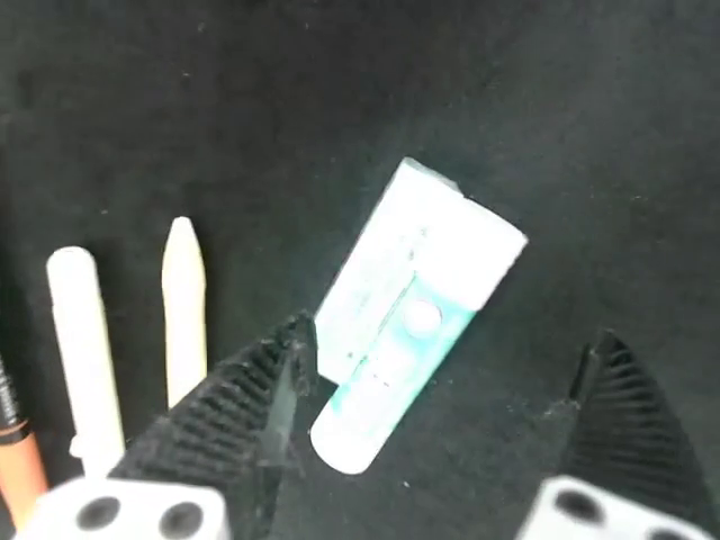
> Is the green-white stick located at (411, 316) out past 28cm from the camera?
nope
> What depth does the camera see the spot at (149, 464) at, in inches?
3.3in
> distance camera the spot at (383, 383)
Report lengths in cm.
13.7cm
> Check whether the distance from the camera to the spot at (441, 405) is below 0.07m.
nope
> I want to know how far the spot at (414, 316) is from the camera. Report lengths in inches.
5.1in
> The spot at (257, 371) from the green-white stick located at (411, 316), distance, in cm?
4.4cm
